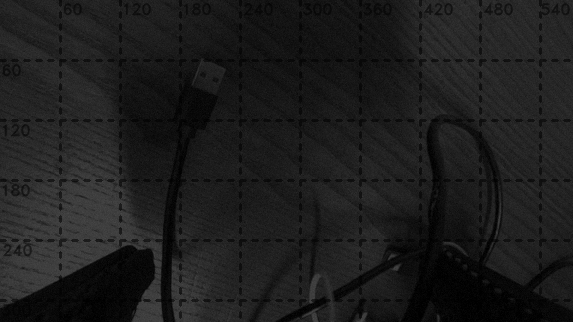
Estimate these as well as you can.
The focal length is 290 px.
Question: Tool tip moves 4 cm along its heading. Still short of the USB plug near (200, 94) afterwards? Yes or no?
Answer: yes

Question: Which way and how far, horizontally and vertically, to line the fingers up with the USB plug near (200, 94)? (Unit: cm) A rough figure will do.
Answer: left 4 cm, then up 4 cm

